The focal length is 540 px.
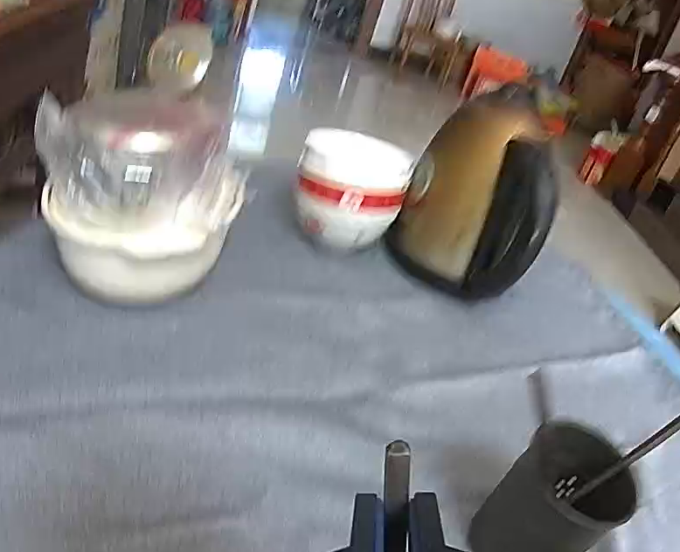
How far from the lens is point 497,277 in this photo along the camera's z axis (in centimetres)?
52.4

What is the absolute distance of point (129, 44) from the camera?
2.416 meters

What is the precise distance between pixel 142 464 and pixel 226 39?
13.559ft

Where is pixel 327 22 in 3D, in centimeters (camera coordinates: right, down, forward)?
(-15.5, -236.5, 458.2)

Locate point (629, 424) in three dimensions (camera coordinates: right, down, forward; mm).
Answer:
(301, 146, 483)

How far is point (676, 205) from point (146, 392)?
336.4 centimetres

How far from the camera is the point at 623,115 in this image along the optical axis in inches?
164.02

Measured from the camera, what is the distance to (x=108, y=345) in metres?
0.412

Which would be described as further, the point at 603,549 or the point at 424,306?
the point at 424,306

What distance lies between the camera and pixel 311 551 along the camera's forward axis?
30.9 centimetres

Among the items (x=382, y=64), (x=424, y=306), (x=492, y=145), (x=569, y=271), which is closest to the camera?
(x=492, y=145)

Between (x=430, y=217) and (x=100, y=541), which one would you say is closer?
(x=100, y=541)

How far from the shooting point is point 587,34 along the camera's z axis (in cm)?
441.1

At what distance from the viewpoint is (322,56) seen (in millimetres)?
4084

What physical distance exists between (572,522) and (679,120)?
326.1 cm

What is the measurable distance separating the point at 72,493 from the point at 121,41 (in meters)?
2.568

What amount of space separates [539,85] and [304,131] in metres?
2.599

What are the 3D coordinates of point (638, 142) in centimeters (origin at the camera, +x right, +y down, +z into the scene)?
(182.7, -91.4, 293.6)

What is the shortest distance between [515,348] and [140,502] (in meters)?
0.396

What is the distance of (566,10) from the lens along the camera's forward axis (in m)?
4.272

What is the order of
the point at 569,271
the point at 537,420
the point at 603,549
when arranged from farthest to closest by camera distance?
the point at 569,271 → the point at 537,420 → the point at 603,549

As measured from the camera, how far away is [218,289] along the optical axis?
499 millimetres

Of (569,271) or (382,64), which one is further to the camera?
(382,64)
